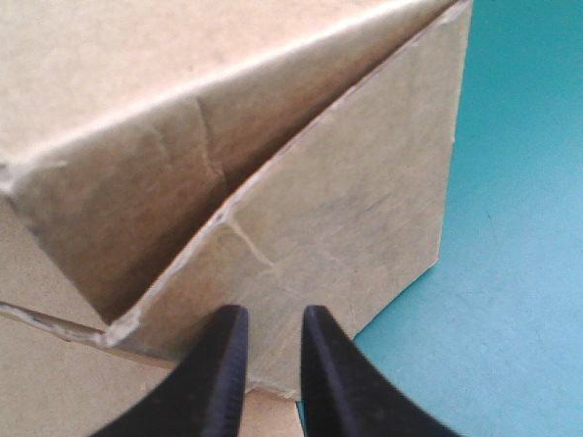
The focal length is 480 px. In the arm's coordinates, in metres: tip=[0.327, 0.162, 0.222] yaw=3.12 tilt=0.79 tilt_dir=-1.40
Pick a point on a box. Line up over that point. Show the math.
Box: pixel (196, 159)
Where the gripper would land: (321, 384)
Offset right in the image ≈ -0.008 m
Offset up in the image ≈ 0.028 m
Image right, in the arm's axes = (cos(yaw), sin(yaw)) = (cos(3.12), sin(3.12)) = (-1.000, 0.022)
Image up, in the arm's axes = (-sin(yaw), cos(yaw)) = (-0.022, -1.000)
Move = offset right * image right + offset up * image up = -0.008 * (-1.000, 0.022) + 0.028 * (-0.022, -1.000) = (0.007, -0.028) m
New position = tip + move = (0.327, 0.162) + (0.007, -0.028) = (0.334, 0.134) m
Length of the move = sqrt(0.007^2 + (-0.028)^2) = 0.029 m
Lined up before moving (within 0.02 m)? 0.029 >= 0.02, so no
